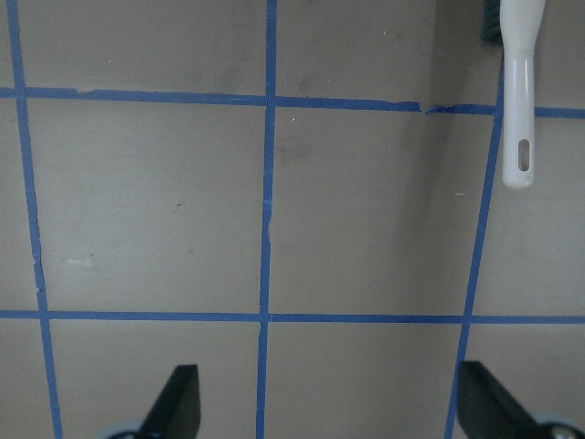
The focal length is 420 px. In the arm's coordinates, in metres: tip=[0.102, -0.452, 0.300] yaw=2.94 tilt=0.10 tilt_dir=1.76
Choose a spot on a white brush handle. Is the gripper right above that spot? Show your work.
White brush handle: pixel (521, 16)
Spot straight below the gripper: (294, 220)
Gap right in the image ≈ 0.198 m
Gap up in the image ≈ 0.189 m
Image right, in the arm's axes = (cos(yaw), sin(yaw)) = (cos(2.94), sin(2.94)) = (-0.980, 0.200)
Image up, in the arm's axes = (-sin(yaw), cos(yaw)) = (-0.200, -0.980)
Move = gap right × image right + gap up × image up = 0.198 × (-0.980, 0.200) + 0.189 × (-0.200, -0.980) = (-0.232, -0.146) m
Goal = tip + move = (0.102, -0.452) + (-0.232, -0.146) = (-0.130, -0.598) m
Length of the move = √((-0.232)² + (-0.146)²) = 0.274 m
Lined up (within 0.02 m)? 0.274 ≥ 0.02, so no
